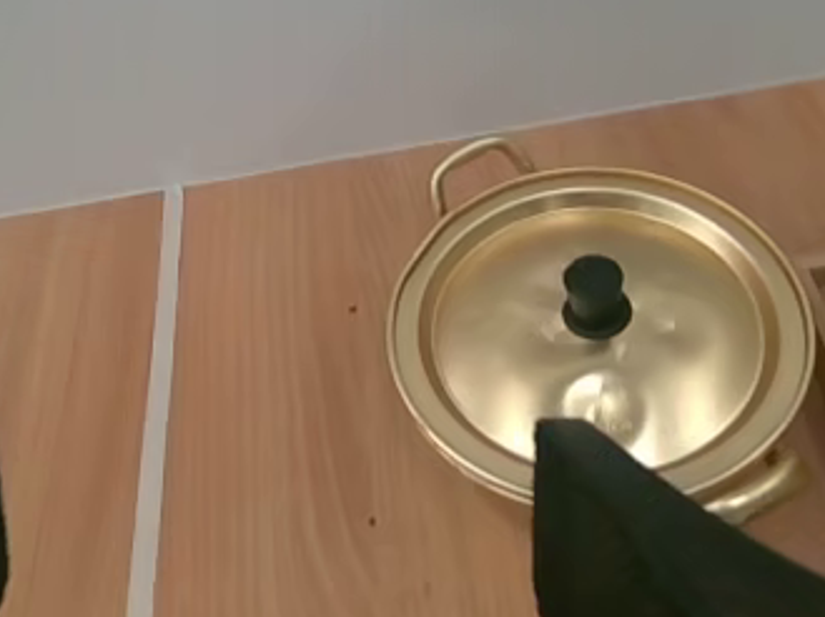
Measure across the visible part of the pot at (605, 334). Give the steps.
Physical size ≈ 17.0 cm
Edge pixels: (389, 307), (814, 349)
Size in pixels = √((814 - 389)² + (349 - 307)²) = 427 px
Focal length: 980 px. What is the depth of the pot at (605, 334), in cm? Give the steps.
Distance = focal length · physical size / size in pixels = 980 · 17.0 / 427 = 39.0 cm
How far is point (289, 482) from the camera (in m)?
0.460
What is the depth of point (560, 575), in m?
0.102
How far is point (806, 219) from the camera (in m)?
0.509
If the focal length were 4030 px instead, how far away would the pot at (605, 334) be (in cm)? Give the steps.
Distance = focal length · physical size / size in pixels = 4030 · 17.0 / 427 = 160.4 cm
